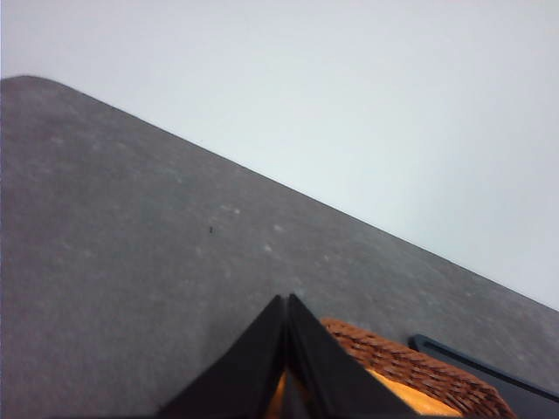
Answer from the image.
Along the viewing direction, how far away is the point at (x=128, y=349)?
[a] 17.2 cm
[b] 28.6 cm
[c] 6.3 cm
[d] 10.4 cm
[b] 28.6 cm
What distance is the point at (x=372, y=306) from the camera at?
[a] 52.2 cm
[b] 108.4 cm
[a] 52.2 cm
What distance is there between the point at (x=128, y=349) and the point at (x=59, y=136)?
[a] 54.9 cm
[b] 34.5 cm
[b] 34.5 cm
